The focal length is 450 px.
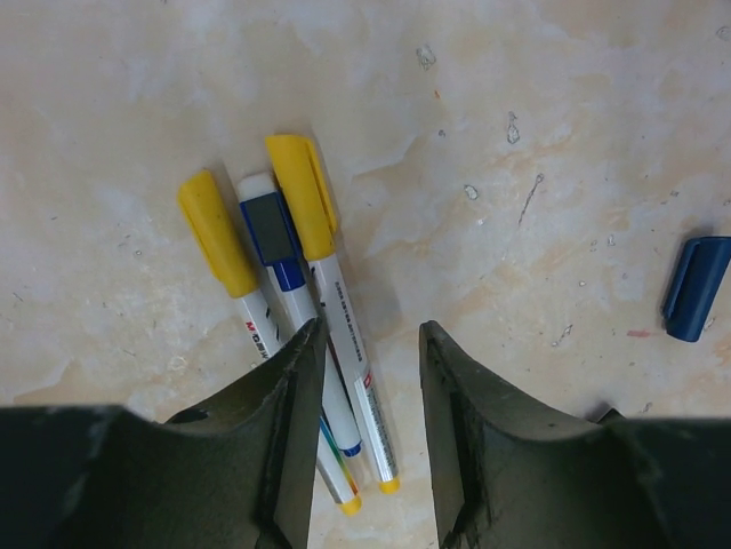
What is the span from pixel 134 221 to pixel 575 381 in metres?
0.178

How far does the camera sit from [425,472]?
0.186m

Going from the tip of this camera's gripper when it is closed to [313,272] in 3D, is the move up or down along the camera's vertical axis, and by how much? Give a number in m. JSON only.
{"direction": "up", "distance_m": 0.020}

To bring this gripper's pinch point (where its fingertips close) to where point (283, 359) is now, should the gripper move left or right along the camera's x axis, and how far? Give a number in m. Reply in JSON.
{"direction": "left", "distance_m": 0.022}

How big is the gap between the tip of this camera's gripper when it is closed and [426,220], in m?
0.044

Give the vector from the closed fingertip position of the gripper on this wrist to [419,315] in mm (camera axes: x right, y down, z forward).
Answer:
(17, -4, 19)

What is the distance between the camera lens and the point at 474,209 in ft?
0.525

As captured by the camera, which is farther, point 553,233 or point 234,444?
point 553,233

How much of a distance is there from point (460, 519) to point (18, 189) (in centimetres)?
16.5

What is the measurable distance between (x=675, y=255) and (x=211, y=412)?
176 millimetres

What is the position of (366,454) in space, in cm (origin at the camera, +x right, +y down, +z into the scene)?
(-0.2, 7.3, 18.2)

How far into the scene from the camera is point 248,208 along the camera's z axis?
142 mm

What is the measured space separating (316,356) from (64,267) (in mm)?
99

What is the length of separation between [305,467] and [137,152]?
0.373 feet

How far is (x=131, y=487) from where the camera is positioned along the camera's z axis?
1.43 inches

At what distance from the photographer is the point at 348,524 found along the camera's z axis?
190 mm

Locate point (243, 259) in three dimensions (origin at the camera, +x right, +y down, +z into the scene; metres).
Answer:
(-0.043, -0.005, 0.150)

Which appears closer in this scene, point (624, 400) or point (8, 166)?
point (8, 166)

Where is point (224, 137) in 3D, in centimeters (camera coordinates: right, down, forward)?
(-4.9, -4.5, 14.7)

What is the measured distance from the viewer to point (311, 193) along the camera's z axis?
145 millimetres

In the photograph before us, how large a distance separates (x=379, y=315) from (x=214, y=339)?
6.2 centimetres

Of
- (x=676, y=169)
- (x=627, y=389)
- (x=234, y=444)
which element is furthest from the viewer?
(x=627, y=389)

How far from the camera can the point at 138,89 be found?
0.463ft

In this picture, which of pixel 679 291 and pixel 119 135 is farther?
pixel 679 291

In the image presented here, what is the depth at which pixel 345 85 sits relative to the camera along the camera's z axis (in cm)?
14.6

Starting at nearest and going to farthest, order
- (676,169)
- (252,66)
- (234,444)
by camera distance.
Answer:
(234,444)
(252,66)
(676,169)

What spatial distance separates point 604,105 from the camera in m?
0.155
